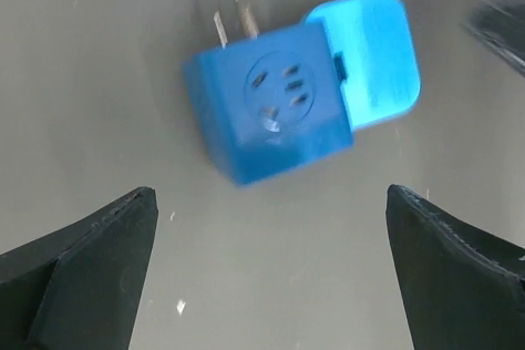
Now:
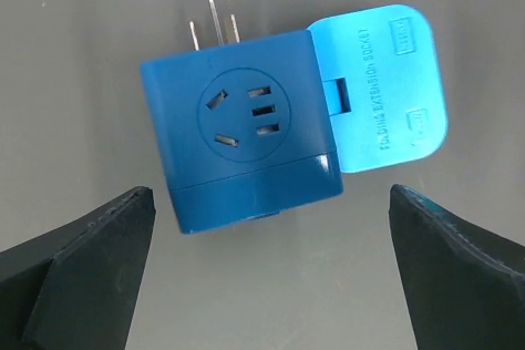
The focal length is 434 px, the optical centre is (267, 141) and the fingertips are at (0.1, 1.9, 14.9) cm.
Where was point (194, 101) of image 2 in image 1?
[241, 82]
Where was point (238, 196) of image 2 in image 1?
[279, 154]
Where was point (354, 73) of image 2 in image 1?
[350, 49]
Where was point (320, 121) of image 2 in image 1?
[335, 91]
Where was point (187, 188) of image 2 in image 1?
[241, 150]
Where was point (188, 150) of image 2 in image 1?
[239, 122]
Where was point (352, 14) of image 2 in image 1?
[346, 0]
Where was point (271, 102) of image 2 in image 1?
[300, 78]
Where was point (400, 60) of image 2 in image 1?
[384, 37]
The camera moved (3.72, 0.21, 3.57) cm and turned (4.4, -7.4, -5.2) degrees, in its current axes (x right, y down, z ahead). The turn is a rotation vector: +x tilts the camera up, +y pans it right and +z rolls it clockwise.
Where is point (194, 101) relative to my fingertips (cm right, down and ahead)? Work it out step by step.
In image 1: (241, 82)
Lens distortion: small
Corrected for the turn = (241, 82) rotated by (-4.4, 7.4, 5.2) degrees = (301, 116)
Shift in x = 301 − 194 = 107 px
Pixels from centre = 301 − 267 = 34 px
Depth = (focal length × move right − pixels from centre × move ahead) ÷ shift = (434 × 3.72 − 34 × 3.57) ÷ 107 = (1614.48 − 121.38) ÷ 107 = 1493.1 ÷ 107 = 14.0 cm
Right of the camera = (x − centre x) × depth ÷ focal length = (194 − 267) × 14.0 ÷ 434 = -2.4 cm
Down from the camera = (y − centre y) × depth ÷ focal length = (101 − 141) × 14.0 ÷ 434 = -1.3 cm
From the fingertips = (right, down, depth) − fingertips = (-2.4, -1.3, 14.0) − (0.1, 1.9, 14.9) = (-2.5, -3.2, -0.9) cm
Between the fingers? no
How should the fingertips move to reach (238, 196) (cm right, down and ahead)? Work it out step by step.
In image 1: (279, 154)
Lens distortion: small
Corrected for the turn = (279, 154) rotated by (-4.4, 7.4, 5.2) degrees = (333, 191)
Shift in x = 333 − 238 = 95 px
Pixels from centre = 333 − 267 = 66 px
Depth = (focal length × move right − pixels from centre × move ahead) ÷ shift = (434 × 3.72 − 66 × 3.57) ÷ 95 = (1614.48 − 235.62) ÷ 95 = 1378.86 ÷ 95 = 14.5 cm
Right of the camera = (x − centre x) × depth ÷ focal length = (238 − 267) × 14.5 ÷ 434 = -1.0 cm
Down from the camera = (y − centre y) × depth ÷ focal length = (196 − 141) × 14.5 ÷ 434 = 1.8 cm
From the fingertips = (right, down, depth) − fingertips = (-1.0, 1.8, 14.5) − (0.1, 1.9, 14.9) = (-1.1, -0.1, -0.4) cm
Between the fingers? yes
